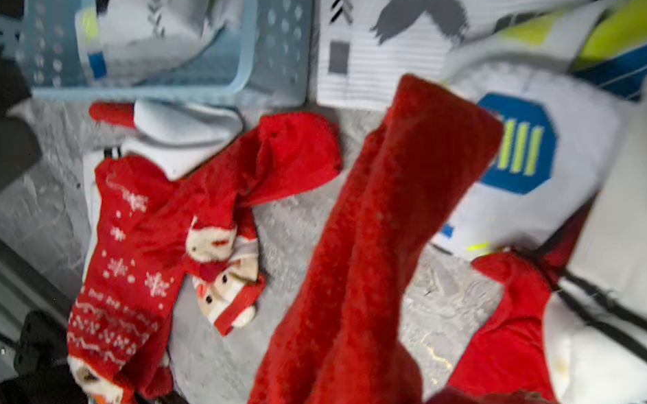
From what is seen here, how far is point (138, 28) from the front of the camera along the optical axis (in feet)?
1.310

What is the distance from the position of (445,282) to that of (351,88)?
14.7cm

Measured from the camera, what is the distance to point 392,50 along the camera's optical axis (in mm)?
330

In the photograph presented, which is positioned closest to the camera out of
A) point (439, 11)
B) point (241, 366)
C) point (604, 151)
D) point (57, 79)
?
point (604, 151)

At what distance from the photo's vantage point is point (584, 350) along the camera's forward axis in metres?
0.202

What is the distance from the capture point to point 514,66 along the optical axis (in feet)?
0.754

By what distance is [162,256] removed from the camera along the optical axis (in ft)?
1.236

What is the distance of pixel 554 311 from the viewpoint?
219mm

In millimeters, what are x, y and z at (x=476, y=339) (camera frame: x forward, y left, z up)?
(289, -102, -85)

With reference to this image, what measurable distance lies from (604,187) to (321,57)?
214 millimetres

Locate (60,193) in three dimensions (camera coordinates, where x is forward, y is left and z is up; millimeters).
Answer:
(525, 261, 6)

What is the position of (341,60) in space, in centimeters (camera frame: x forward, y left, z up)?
(34.3, -1.6, 9.5)

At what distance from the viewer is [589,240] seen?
20.6cm

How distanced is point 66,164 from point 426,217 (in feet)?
1.671

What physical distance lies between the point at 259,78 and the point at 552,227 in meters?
0.197

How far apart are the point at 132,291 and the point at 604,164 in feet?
1.281

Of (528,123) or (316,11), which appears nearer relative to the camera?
(528,123)

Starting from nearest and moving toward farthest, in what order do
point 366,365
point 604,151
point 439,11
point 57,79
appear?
1. point 366,365
2. point 604,151
3. point 439,11
4. point 57,79

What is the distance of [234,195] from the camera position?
13.65 inches

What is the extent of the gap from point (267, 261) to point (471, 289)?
16.8 centimetres

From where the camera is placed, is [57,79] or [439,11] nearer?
[439,11]

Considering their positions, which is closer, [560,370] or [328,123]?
[560,370]

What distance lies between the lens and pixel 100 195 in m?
0.438
